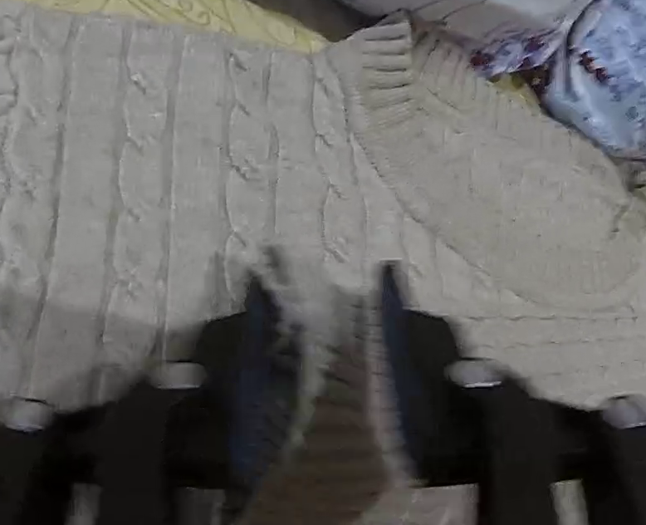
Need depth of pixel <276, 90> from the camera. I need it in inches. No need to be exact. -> 6 in.
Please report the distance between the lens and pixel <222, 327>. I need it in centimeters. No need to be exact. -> 10 cm.
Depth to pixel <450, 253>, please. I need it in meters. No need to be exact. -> 0.17 m.
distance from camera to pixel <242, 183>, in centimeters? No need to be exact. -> 13 cm.
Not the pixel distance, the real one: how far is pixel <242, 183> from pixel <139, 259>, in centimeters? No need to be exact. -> 4 cm.
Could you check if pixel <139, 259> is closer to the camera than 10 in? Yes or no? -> Yes.
